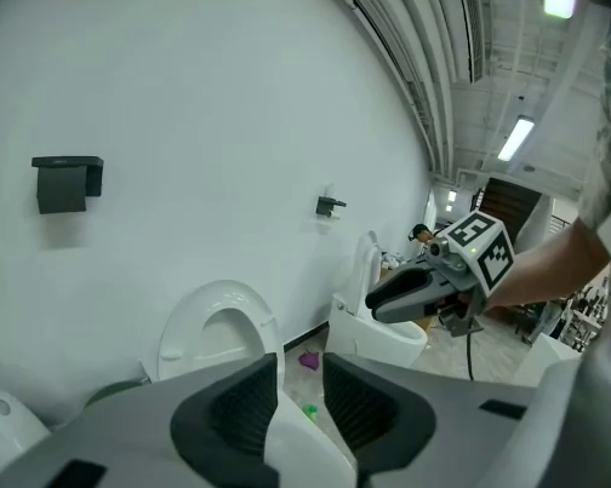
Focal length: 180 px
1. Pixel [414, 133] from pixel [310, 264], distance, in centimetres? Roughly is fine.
267
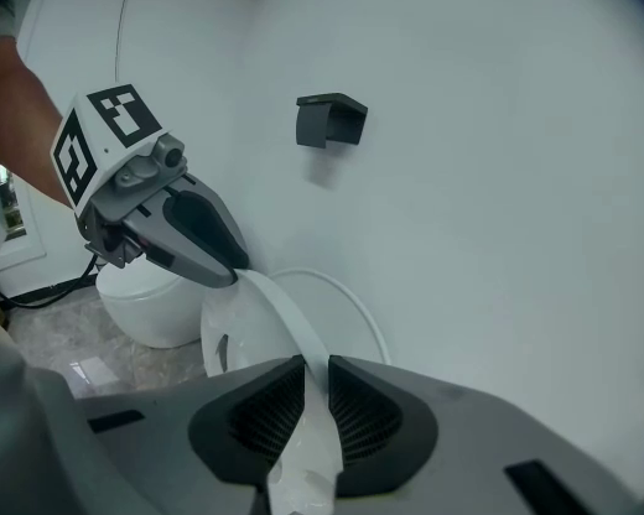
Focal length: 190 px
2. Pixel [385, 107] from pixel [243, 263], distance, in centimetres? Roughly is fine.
51
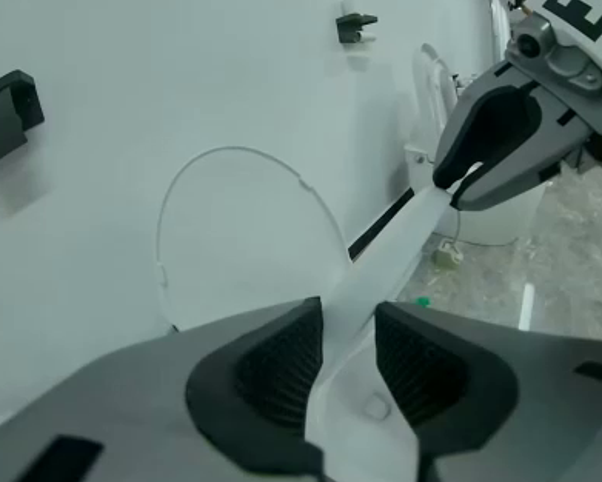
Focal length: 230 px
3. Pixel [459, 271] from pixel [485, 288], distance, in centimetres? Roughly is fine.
15
